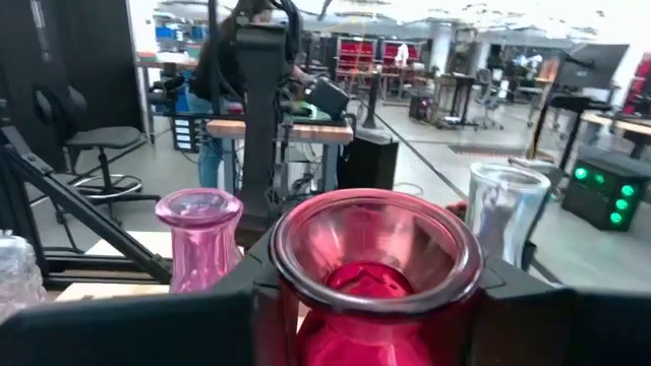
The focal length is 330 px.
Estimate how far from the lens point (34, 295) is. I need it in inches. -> I'd estimate 5.9 inches.
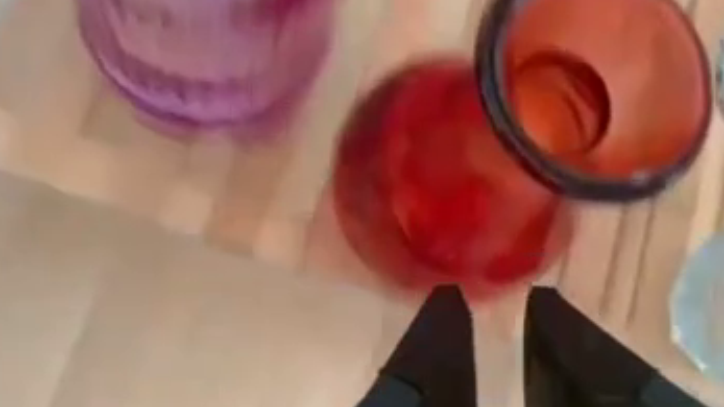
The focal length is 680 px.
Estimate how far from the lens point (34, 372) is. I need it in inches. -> I'd estimate 13.0 inches.
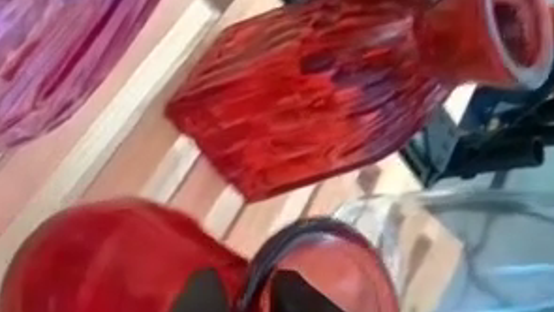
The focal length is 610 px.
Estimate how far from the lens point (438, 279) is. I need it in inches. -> I'd estimate 11.9 inches.
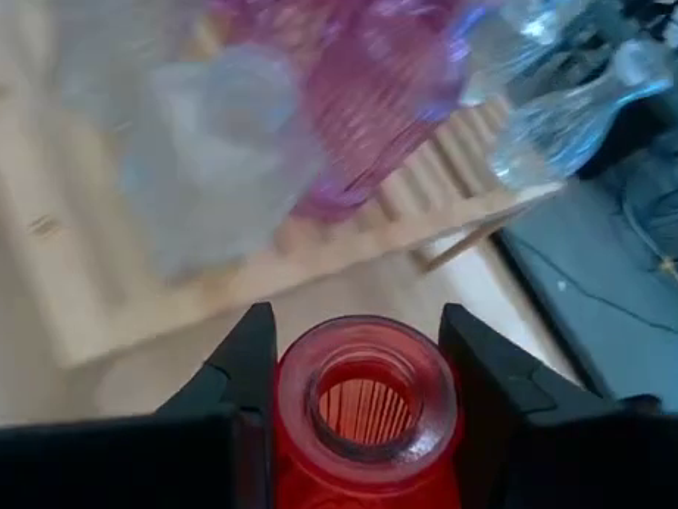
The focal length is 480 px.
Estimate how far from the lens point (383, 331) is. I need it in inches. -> I'd estimate 3.4 inches.
